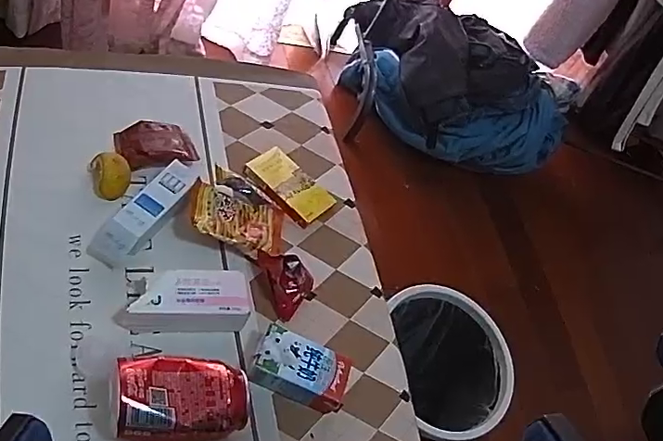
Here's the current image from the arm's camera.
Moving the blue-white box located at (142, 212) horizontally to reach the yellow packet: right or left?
Right

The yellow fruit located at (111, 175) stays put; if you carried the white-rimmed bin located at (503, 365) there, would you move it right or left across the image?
Left

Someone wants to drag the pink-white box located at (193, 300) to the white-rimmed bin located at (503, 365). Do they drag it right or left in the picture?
Right

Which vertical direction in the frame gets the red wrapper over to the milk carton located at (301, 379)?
Down

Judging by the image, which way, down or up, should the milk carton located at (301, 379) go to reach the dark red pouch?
Up

